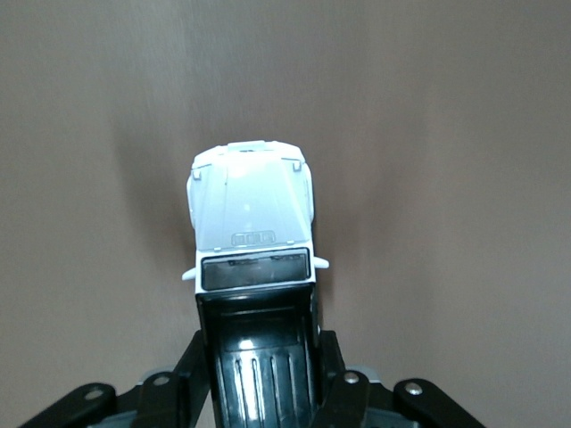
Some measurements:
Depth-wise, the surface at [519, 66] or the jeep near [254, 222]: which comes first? the jeep near [254, 222]
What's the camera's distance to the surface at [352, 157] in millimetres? around 166 mm
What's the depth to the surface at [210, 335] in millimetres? around 126 mm
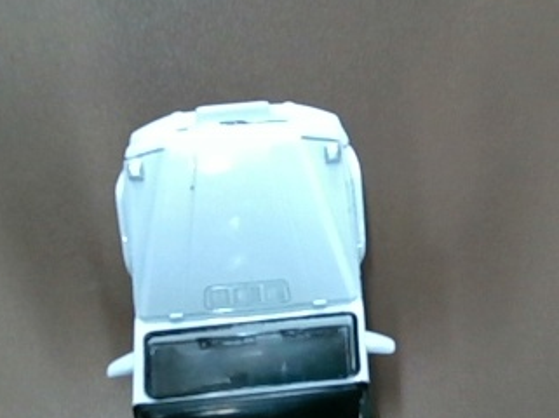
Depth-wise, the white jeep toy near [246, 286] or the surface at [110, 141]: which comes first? the white jeep toy near [246, 286]
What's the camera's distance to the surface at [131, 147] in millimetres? around 140 mm
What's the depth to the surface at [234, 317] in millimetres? around 131 mm
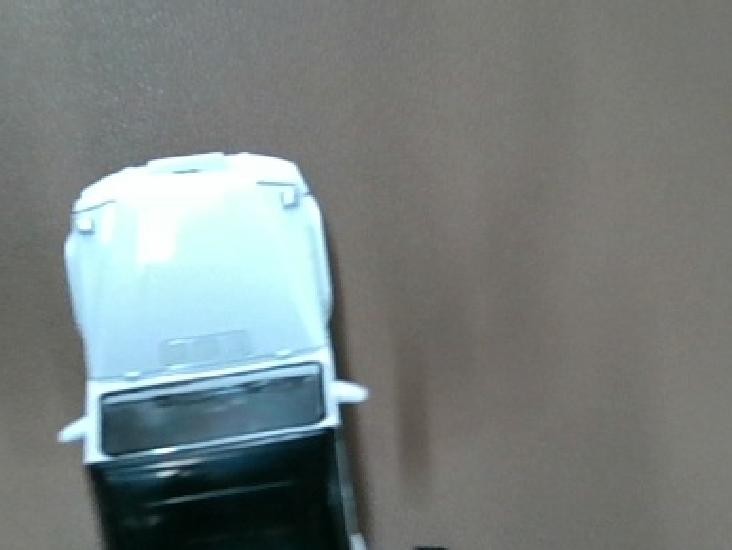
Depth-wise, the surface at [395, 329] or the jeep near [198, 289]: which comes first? the jeep near [198, 289]
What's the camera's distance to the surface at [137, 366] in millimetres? around 135 mm
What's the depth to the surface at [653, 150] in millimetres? around 181 mm
